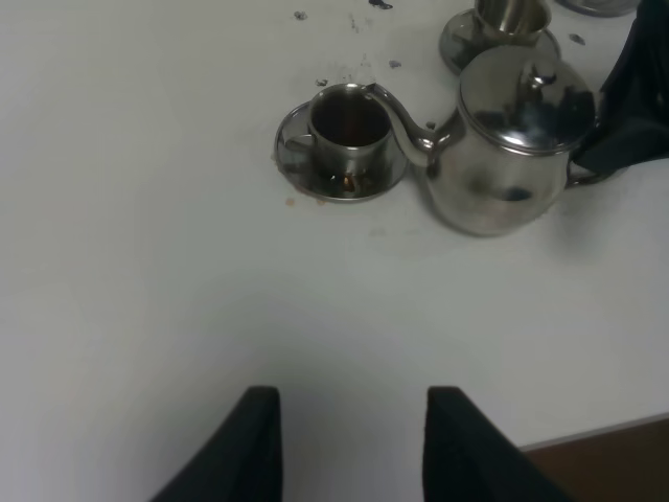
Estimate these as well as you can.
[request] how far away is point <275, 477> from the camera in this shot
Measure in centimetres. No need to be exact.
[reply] about 12 cm
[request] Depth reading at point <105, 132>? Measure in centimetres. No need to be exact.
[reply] about 45 cm
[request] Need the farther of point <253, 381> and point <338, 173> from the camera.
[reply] point <338, 173>
